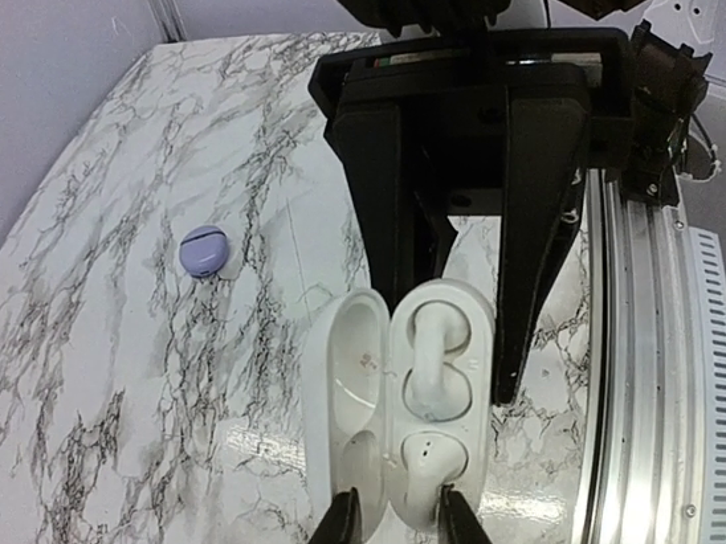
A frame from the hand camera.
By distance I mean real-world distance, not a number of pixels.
From point <574, 197> to point <497, 330> it is 2 in.
Relative to the camera, point <233, 340> sits at a depth of 14 in.
Of point <130, 314> and point <497, 330>, the camera is closer to point <497, 330>.
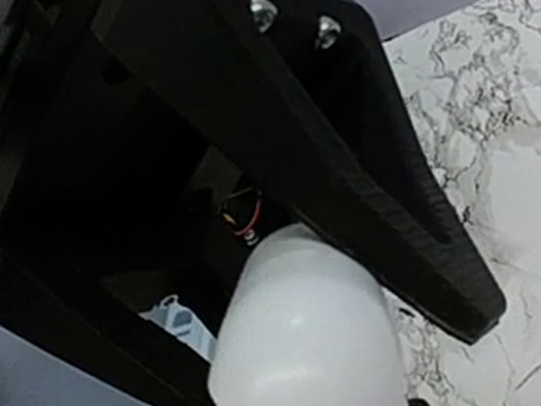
From point <90, 17> to point <519, 333> it is 12 in.
Relative to the camera, point <90, 17> sits at a depth of 4 in.
Of point <420, 128> and point <470, 294>, the camera is closer to point <470, 294>.
